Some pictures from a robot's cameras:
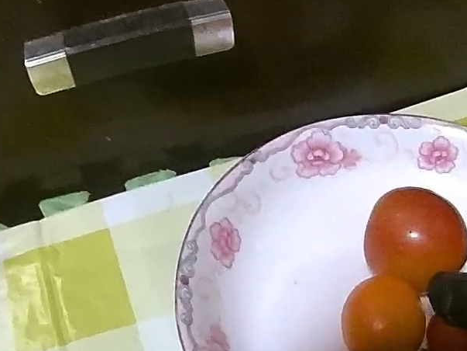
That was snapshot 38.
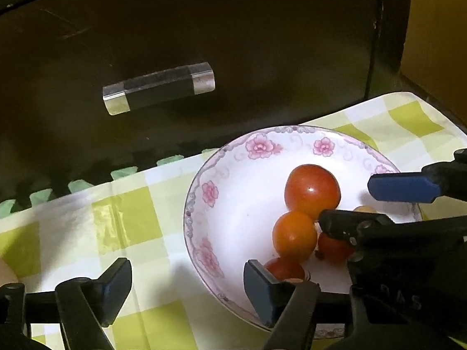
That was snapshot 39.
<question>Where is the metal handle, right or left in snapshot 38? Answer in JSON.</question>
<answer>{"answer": "left"}</answer>
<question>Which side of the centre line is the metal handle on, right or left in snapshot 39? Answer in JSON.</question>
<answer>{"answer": "left"}</answer>
